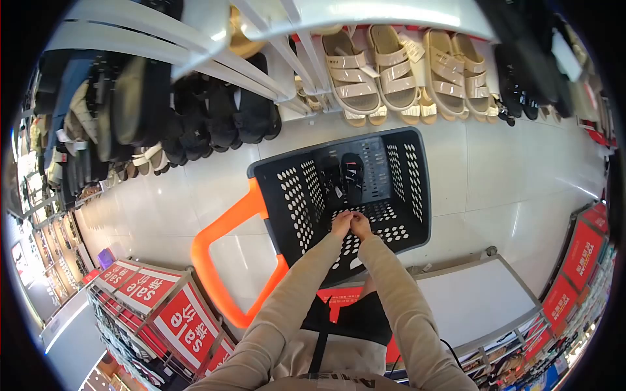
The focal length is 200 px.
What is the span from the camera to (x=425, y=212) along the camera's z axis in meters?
0.57

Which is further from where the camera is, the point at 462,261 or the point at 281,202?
the point at 462,261

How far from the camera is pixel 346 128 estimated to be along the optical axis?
1005 mm

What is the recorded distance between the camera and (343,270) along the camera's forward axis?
0.58 m

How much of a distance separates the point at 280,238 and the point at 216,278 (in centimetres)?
22.6

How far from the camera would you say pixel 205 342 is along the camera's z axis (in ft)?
3.90

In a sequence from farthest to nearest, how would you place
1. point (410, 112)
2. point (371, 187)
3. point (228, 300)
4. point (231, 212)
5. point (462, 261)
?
point (462, 261) > point (371, 187) > point (410, 112) > point (231, 212) > point (228, 300)

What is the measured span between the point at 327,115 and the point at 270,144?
0.34 metres

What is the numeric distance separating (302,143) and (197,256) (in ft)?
2.85

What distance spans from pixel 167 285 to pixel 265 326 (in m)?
1.44

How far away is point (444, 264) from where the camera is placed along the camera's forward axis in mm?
1094

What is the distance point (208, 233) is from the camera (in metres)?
0.31

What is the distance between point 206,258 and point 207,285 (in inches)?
1.89

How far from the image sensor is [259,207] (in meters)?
0.46

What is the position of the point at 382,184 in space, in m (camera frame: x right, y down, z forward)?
(0.322, -0.072, 0.958)

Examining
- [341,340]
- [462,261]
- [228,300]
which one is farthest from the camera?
[462,261]

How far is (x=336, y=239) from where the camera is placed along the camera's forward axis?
525 mm

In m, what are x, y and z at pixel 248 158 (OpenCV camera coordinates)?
(-0.405, -0.239, 1.115)

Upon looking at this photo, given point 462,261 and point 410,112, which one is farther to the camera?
point 462,261

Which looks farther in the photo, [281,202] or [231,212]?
[281,202]

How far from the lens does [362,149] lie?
0.93 metres

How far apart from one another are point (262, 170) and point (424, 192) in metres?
0.47

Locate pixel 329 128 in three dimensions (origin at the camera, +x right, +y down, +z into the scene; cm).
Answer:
(6.4, -36.9, 100.6)
